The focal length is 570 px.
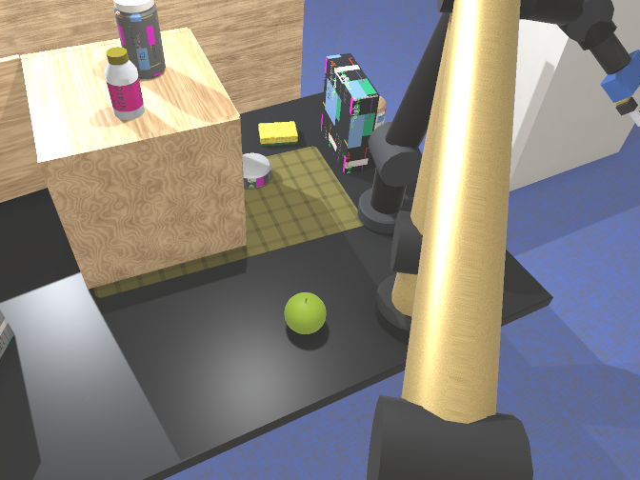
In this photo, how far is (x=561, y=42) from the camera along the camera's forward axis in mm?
1843

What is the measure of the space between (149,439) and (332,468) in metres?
0.789

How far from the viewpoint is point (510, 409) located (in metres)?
1.671

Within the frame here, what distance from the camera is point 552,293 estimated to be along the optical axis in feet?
6.459

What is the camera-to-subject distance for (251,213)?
1.186m

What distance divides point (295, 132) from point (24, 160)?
1.928ft

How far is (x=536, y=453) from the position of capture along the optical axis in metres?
1.587

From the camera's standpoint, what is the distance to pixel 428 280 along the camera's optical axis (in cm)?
50.5

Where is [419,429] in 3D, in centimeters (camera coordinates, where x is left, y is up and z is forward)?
(-7.3, -13.9, 42.5)

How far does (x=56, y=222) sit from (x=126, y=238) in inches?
10.04

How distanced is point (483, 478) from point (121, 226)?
737 millimetres

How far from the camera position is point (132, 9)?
0.875 meters

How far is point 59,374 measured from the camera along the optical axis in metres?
0.913

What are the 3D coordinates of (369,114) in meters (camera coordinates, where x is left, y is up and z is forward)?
(-0.100, 0.258, 1.188)

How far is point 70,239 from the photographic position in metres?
0.932

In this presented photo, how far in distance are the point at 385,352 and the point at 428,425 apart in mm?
558

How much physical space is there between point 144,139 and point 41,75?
26.9 cm

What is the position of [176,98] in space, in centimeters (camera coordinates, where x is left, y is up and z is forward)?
(23.7, 23.4, 93.5)
